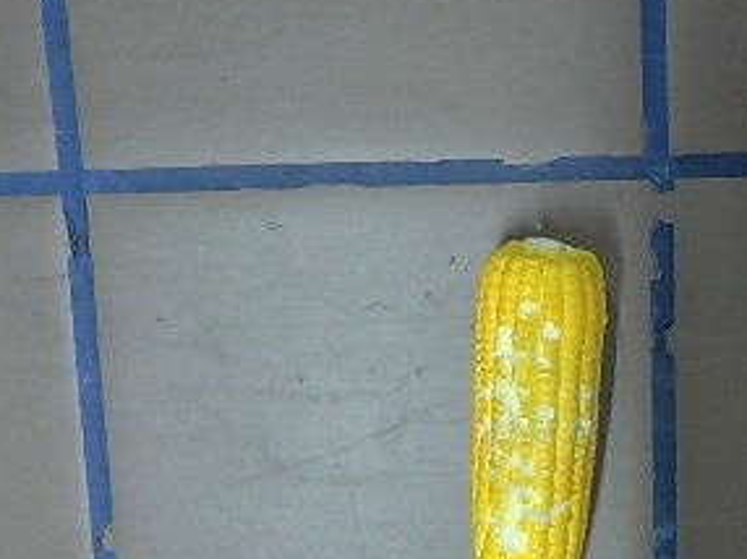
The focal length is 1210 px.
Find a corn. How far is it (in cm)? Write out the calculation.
Position in the image: (541, 317)
Edge pixels: (473, 458), (593, 463)
Apparent size = sqrt((593 - 473)^2 + (463 - 458)^2) = 120 px
True size ≈ 4.6 cm
Depth = focal length * true size / apparent size = 1210 * 4.6 / 120 = 46.4 cm
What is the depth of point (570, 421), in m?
0.451
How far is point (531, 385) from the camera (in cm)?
44.6
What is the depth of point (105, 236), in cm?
48.8
